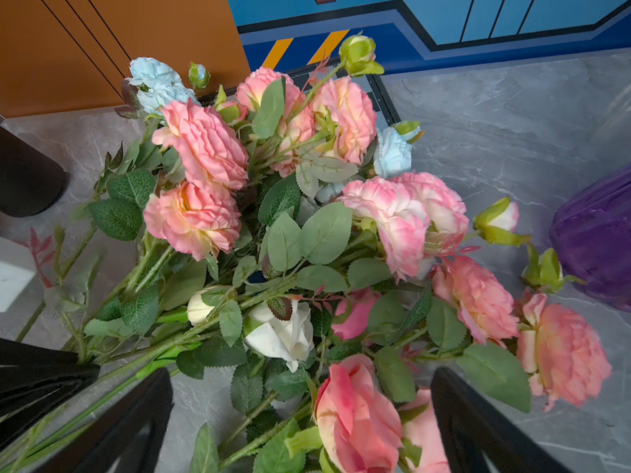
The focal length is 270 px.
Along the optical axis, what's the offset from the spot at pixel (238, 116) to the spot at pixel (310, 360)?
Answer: Along the depth axis, the spot at pixel (310, 360) lies beyond the spot at pixel (238, 116) by 36 mm.
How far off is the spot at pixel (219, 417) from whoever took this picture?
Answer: The camera is separated from the spot at pixel (219, 417) by 240 mm.
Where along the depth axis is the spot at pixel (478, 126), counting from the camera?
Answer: The distance from the camera to the spot at pixel (478, 126) comes out to 344 mm.
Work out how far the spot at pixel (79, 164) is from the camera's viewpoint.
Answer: The spot at pixel (79, 164) appears at a camera distance of 417 mm.
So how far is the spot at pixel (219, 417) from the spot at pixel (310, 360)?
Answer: As the crow flies, the spot at pixel (219, 417) to the spot at pixel (310, 360) is 106 mm.
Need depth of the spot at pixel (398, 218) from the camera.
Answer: Looking through the camera, the spot at pixel (398, 218) is about 172 mm away.
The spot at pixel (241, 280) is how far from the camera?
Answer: In this image, the depth of the spot at pixel (241, 280) is roughly 220 mm.
